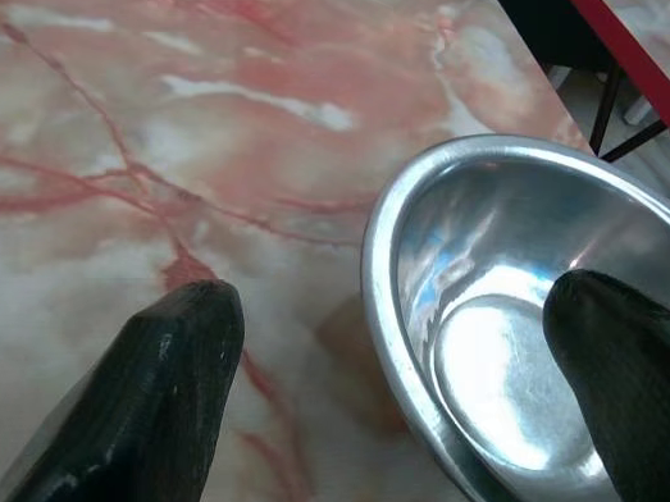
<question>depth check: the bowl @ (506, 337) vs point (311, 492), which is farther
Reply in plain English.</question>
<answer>Between the bowl @ (506, 337) and point (311, 492), the more distant from the lens is the bowl @ (506, 337).</answer>
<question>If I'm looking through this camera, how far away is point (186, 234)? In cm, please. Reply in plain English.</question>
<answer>Measured from the camera, point (186, 234) is 16.2 centimeters away.</answer>
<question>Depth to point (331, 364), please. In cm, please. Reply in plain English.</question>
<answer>Point (331, 364) appears at a camera distance of 14.4 centimeters.</answer>
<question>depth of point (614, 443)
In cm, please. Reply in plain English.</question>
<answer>From where the picture was taken, point (614, 443) is about 7.8 centimeters away.</answer>
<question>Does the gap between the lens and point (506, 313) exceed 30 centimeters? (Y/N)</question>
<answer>N.</answer>
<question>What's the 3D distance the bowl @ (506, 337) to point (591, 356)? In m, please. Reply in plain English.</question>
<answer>Taking depth into account, the bowl @ (506, 337) and point (591, 356) are 0.075 meters apart.</answer>
